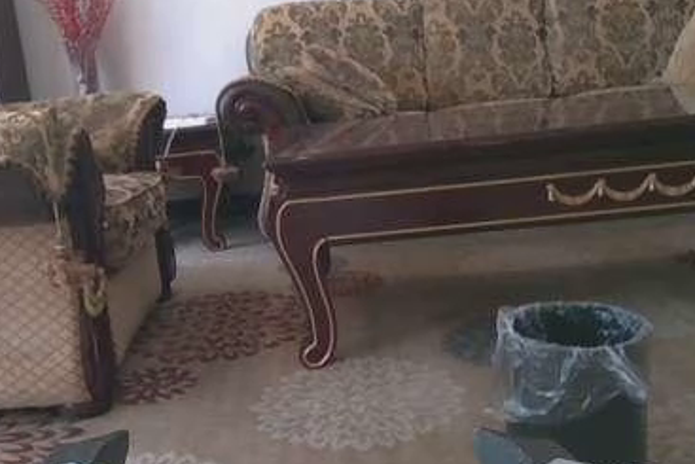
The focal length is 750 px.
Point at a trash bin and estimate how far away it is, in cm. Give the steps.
Pixel: (570, 358)
Edge pixels: (505, 387), (647, 391)
Span in pixels = sqrt((647 - 505)^2 + (391 - 387)^2) = 142 px
Actual span ≈ 20.2 cm
Depth = focal length * actual span / span in pixels = 750 * 20.2 / 142 = 106.7 cm
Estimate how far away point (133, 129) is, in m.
2.179
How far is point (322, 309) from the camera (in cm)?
176.4
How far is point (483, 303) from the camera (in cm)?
207.2
